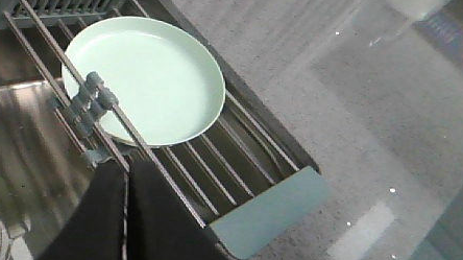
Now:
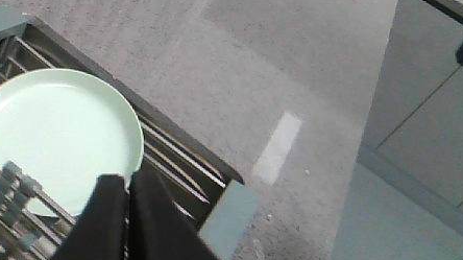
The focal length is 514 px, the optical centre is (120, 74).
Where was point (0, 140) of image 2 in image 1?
[90, 65]
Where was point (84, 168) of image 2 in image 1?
[160, 111]
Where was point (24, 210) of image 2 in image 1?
[97, 124]
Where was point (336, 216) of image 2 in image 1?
[421, 240]
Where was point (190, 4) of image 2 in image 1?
[302, 14]
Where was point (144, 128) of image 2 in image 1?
[228, 96]
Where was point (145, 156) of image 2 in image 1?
[224, 122]
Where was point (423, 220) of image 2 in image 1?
out of view
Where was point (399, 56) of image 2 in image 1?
out of view
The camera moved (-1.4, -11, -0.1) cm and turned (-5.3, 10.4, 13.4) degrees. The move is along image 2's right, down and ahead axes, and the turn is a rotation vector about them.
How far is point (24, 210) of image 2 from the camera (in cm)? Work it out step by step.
Match in image 1: (97, 124)
Lens distortion: small
With the camera's turn undone = (97, 124) rotated by (5.3, -10.4, -13.4) degrees = (10, 92)
Disparity in y = 92 - 210 = -118 px
Pixels from centre = 92 - 74 = 18 px
Depth = (focal length × move down - pixels from centre × move ahead) / disparity = (514 × (-11) - 18 × (-0.1)) / (-118) = (-5654 - (-1.8)) / (-118) = -5652.2 / (-118) = 47.9 cm
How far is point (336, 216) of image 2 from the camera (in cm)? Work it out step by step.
Match in image 1: (421, 240)
Lens distortion: small
With the camera's turn undone = (421, 240) rotated by (5.3, -10.4, -13.4) degrees = (324, 122)
Disparity in y = 122 - 216 = -94 px
Pixels from centre = 122 - 74 = 48 px
Depth = (focal length × move down - pixels from centre × move ahead) / disparity = (514 × (-11) - 48 × (-0.1)) / (-94) = (-5654 - (-4.8)) / (-94) = -5649.2 / (-94) = 60.1 cm
